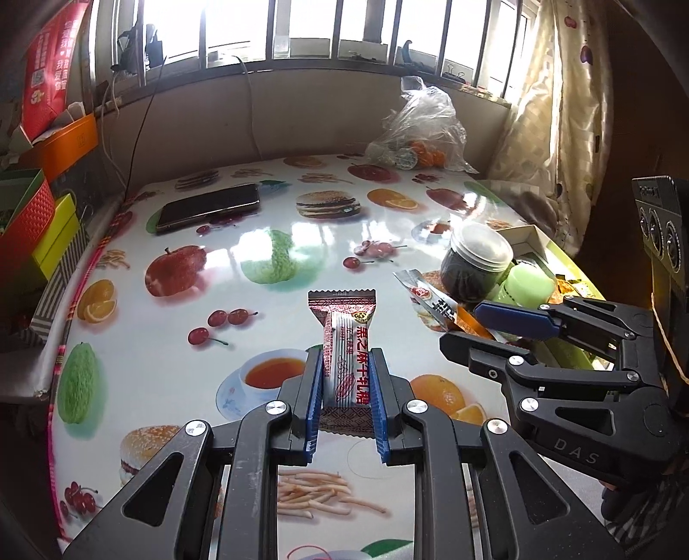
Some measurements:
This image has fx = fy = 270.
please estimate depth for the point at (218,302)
23.6cm.
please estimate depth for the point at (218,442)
6.5cm.
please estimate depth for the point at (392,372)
20.3cm.
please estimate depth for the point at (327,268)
27.8cm.
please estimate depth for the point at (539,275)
20.5cm.
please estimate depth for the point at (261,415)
7.4cm.
